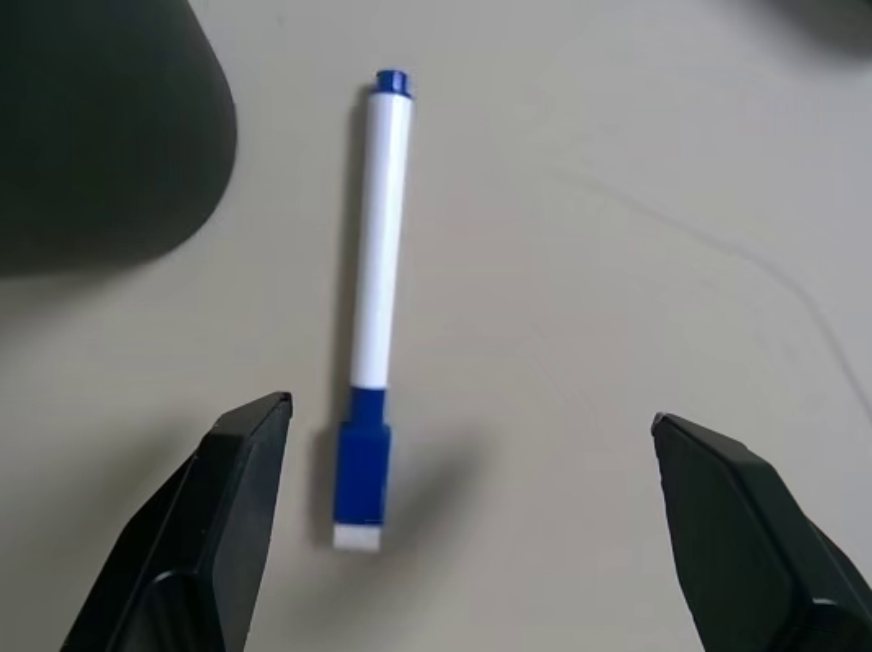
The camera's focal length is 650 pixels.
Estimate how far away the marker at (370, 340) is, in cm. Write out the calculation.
Physical size ≈ 11.1 cm
Endpoints: (357, 550), (387, 70)
Size in the image = √((387 − 357)² + (550 − 70)²) = 481 px
Depth = focal length × physical size / size in the image = 650 × 11.1 / 481 = 15.0 cm
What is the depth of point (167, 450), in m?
0.160
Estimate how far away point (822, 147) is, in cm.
15.8
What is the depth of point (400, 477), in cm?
16.6
